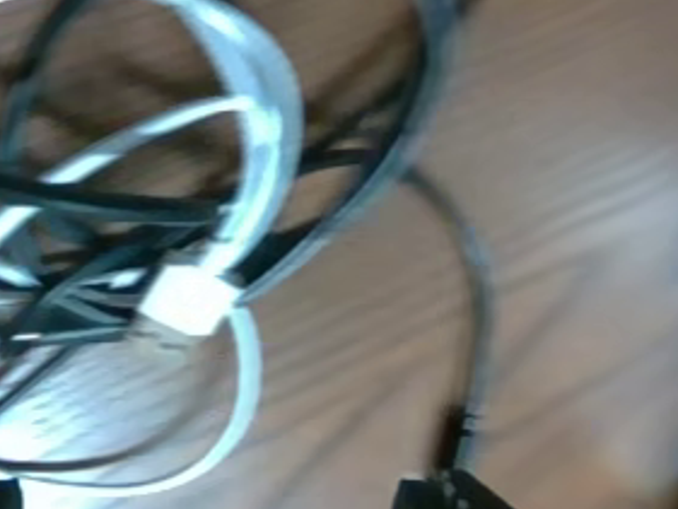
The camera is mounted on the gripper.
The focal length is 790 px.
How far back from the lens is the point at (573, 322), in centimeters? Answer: About 34.0 centimeters
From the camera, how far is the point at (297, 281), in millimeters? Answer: About 241 millimeters
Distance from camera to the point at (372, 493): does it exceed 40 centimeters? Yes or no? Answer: No
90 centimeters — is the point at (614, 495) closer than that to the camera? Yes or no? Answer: Yes
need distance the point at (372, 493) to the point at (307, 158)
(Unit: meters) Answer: About 0.134 meters
